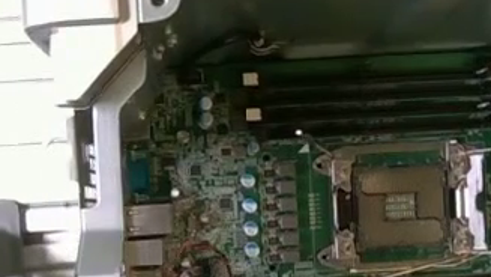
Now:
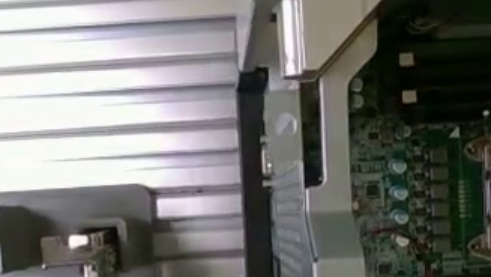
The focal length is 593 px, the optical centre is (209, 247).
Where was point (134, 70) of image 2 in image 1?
[3, 88]
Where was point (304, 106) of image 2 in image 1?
[80, 132]
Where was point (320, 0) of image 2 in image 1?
[80, 35]
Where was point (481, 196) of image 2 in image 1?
[330, 209]
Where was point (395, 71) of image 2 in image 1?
[242, 90]
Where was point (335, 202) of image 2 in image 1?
[104, 221]
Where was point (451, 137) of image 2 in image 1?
[300, 153]
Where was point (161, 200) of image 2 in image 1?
[31, 214]
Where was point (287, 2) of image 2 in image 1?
[53, 36]
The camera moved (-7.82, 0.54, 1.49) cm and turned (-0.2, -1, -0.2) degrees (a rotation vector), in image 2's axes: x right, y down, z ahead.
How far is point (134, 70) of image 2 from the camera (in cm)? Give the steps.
Same point in image 1: (3, 88)
Lens distortion: small
Without the rotation = (3, 88) rotated by (0.2, 1, 0.2) degrees = (15, 86)
Disparity in x = 15 - 134 = -119 px
Pixels from centre = 15 - 209 = -194 px
Depth = (focal length * move right - pixels from centre * move ahead) / disparity = (593 * (-7.82) - (-194) * 1.49) / (-119) = (-4637.26 - (-289.06)) / (-119) = -4348.2 / (-119) = 36.5 cm
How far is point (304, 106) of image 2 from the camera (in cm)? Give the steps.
Same point in image 1: (80, 132)
Lens distortion: small
Without the rotation = (80, 132) rotated by (0.2, 1, 0.2) degrees = (91, 130)
Disparity in x = 91 - 304 = -213 px
Pixels from centre = 91 - 209 = -118 px
Depth = (focal length * move right - pixels from centre * move ahead) / disparity = (593 * (-7.82) - (-118) * 1.49) / (-213) = (-4637.26 - (-175.82)) / (-213) = -4461.44 / (-213) = 20.9 cm
